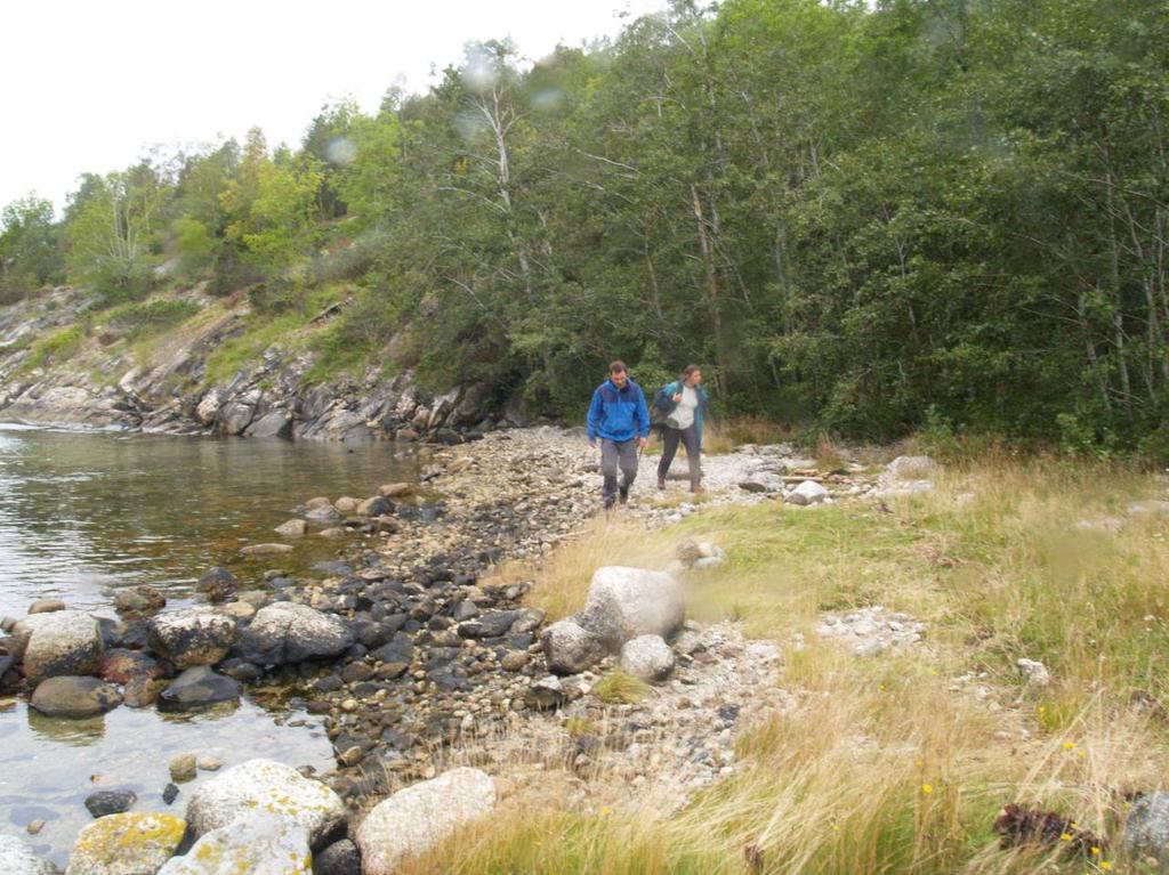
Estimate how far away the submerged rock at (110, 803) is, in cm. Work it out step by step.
Endpoints: (85, 807), (136, 795)
Physical size ~ 38.4 cm
Size in the image = sqrt((136 - 85)**2 + (807 - 795)**2) = 52 px
Focal length ~ 790 px
Depth = focal length * physical size / size in the image = 790 * 38.4 / 52 = 583.4 cm
